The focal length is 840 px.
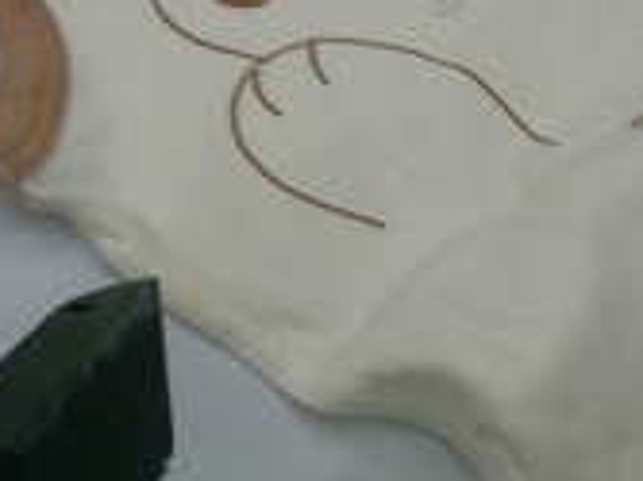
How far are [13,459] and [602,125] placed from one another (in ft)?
0.508

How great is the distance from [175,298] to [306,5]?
89 millimetres

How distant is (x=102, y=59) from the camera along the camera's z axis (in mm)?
203

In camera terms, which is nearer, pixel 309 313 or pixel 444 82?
pixel 309 313

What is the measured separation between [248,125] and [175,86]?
0.83 inches

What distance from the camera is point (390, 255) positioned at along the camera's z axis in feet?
0.549

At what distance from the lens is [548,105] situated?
0.190m

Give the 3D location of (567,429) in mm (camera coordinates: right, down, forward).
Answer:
(44, 34, 144)

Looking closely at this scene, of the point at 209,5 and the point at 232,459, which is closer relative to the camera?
the point at 232,459

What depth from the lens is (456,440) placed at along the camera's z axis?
144mm

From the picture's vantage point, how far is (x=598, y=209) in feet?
0.566

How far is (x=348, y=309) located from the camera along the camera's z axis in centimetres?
16.0

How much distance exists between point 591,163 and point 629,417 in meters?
0.060

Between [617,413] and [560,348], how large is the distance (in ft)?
0.053

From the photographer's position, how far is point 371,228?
171 mm

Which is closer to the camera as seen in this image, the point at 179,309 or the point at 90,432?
the point at 90,432

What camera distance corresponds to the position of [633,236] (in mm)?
168

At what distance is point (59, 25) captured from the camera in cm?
21.0

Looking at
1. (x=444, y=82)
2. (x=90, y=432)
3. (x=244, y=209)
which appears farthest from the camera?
(x=444, y=82)

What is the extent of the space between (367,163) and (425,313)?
0.039 meters

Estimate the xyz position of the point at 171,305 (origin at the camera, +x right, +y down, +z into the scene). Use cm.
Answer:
(-2.8, 1.3, 16.2)

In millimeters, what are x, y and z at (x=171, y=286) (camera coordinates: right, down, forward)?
(-28, 9, 164)

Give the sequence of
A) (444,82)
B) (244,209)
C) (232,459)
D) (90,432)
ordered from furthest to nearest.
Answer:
(444,82)
(244,209)
(232,459)
(90,432)
